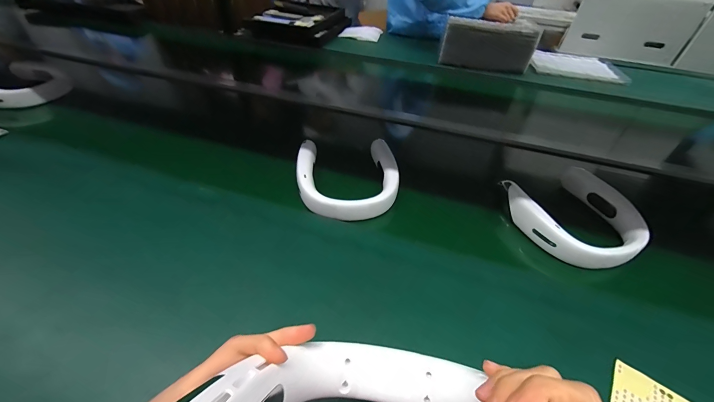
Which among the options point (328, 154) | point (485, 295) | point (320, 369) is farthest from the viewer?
point (328, 154)

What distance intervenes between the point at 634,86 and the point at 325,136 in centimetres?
148.9

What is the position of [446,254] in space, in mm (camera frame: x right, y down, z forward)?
(164, 98, 555)

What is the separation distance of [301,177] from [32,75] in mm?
838

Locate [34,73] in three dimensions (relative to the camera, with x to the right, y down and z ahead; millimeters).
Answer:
(-835, -330, 783)

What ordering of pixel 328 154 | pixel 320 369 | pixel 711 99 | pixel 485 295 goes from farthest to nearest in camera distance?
pixel 328 154, pixel 711 99, pixel 485 295, pixel 320 369

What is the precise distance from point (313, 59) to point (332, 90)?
29.4 cm

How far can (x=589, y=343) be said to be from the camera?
0.409 metres

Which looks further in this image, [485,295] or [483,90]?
[483,90]

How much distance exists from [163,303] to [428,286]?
1.497ft

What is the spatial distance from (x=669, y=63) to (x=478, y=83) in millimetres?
775

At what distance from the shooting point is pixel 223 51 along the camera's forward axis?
137.0cm

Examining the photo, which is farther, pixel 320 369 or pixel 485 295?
pixel 485 295

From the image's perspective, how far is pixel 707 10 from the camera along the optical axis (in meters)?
1.098

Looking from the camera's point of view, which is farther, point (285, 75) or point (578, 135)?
point (285, 75)

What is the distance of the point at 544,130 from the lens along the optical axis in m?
1.549

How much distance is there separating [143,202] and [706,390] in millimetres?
861

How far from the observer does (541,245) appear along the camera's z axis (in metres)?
0.493

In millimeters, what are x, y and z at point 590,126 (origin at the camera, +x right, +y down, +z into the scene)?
(1117, -357, 1447)

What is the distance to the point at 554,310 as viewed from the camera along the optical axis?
45.6 cm

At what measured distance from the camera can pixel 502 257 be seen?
52.8 cm

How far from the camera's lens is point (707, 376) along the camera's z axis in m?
0.387

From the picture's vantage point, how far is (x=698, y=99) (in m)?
1.045
